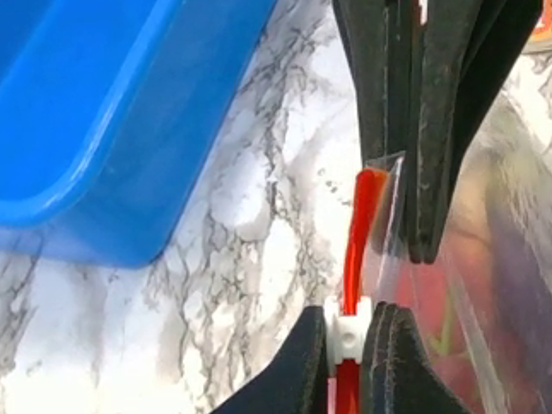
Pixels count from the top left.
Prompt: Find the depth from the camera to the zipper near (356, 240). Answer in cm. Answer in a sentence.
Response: It's about 14.6 cm away.

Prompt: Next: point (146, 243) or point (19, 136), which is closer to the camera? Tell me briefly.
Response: point (146, 243)

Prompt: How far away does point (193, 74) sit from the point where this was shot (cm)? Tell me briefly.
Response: 53.3 cm from the camera.

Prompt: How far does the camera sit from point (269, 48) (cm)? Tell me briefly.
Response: About 61.3 cm.

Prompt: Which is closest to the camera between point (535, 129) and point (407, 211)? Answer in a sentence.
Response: Point (407, 211) is closer.

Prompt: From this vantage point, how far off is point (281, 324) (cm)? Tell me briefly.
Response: Maybe 46.9 cm.

